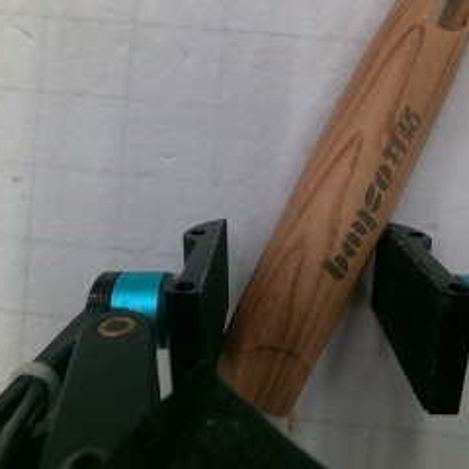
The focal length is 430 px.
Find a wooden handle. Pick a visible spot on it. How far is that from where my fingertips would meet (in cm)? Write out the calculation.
Where the fingertips would meet: at (298, 262), depth ≈ 11.4 cm
Wooden handle: at (370, 145), depth ≈ 8.8 cm
Ahead = object depth − fingertip depth = 8.8 − 11.4 = -2.6 cm
Right of the fingertips ≈ 1.3 cm
Down from the fingertips ≈ -2.6 cm
Straight-line distance = √(ahead² + right² + down²) = √((-2.6)² + 1.3² + (-2.6)²) = 3.9 cm
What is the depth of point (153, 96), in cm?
10.9
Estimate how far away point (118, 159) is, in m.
0.109
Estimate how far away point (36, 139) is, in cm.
11.0
